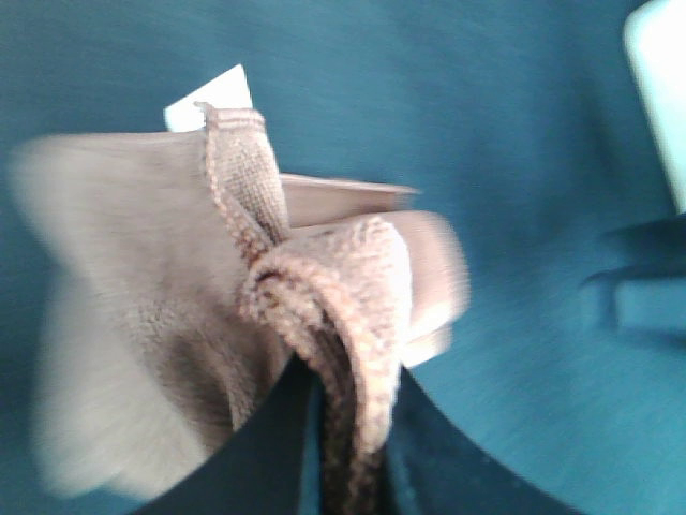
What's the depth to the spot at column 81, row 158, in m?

0.224 m.

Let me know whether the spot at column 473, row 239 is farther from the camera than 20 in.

No.

